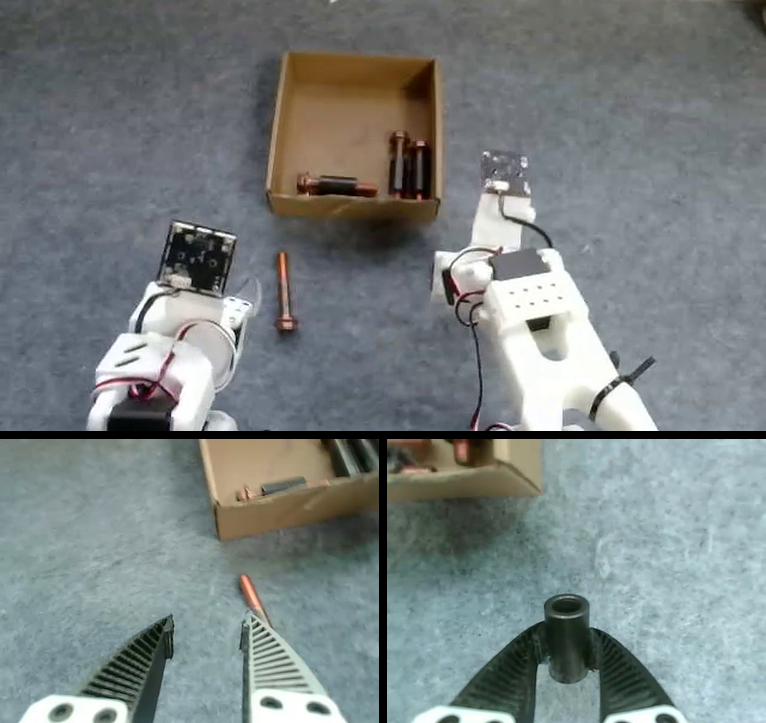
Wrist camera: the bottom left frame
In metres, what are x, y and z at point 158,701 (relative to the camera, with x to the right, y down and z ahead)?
(-0.022, 0.085, 0.188)

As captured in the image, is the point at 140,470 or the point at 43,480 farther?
the point at 43,480

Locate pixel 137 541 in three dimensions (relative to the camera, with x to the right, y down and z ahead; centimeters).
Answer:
(-4.8, -3.6, 24.5)

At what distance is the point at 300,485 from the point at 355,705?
0.163 m

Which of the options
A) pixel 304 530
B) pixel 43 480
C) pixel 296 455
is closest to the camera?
pixel 304 530

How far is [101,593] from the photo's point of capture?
23.1cm

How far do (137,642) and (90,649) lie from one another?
121 mm

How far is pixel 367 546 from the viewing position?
0.203m

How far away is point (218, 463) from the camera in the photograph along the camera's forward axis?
0.853 feet

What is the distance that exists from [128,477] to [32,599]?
0.153m

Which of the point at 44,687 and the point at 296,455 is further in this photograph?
the point at 296,455

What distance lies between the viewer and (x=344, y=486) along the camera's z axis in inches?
7.03

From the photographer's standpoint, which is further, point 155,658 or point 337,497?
point 337,497

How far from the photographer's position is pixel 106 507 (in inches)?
10.59

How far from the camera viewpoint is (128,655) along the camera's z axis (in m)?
0.103

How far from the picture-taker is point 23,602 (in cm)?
24.3

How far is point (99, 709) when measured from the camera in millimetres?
75

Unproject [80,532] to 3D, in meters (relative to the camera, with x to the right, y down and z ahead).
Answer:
(-0.107, -0.048, 0.263)

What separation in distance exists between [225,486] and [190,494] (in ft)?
0.112

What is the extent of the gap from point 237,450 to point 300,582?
0.147 meters

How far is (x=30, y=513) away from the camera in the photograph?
0.287 meters

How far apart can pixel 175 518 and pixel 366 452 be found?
168 mm

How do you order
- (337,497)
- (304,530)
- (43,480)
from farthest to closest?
(43,480) → (304,530) → (337,497)
